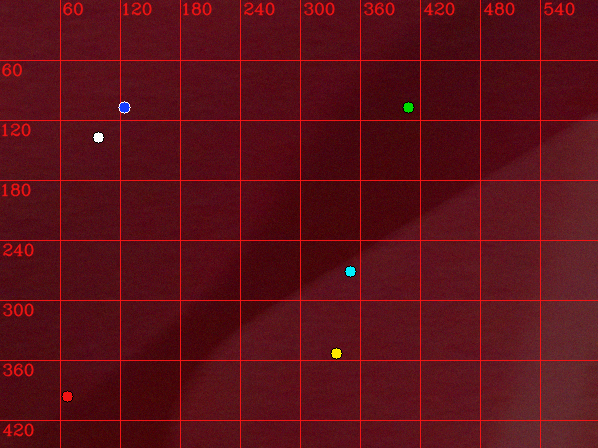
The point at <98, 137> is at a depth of 94 mm.
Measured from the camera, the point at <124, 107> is 95 mm away.
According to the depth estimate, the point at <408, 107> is 109 mm from the camera.
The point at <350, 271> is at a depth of 104 mm.
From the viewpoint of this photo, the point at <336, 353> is 102 mm away.
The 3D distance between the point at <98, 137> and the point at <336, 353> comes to 38 mm.
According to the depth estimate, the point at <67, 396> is 91 mm from the camera.
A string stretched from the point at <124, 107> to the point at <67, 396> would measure 33 mm.
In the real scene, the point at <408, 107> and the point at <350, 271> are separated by 22 mm, point to point.
